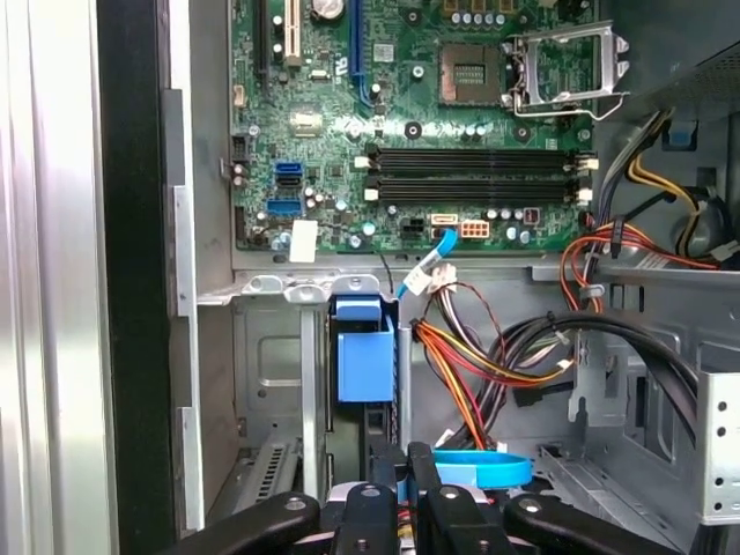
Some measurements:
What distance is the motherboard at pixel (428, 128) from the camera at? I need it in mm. 308
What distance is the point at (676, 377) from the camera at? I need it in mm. 225
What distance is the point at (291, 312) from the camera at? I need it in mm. 322
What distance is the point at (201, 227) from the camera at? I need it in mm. 250
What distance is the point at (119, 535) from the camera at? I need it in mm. 154
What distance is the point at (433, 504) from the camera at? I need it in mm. 107
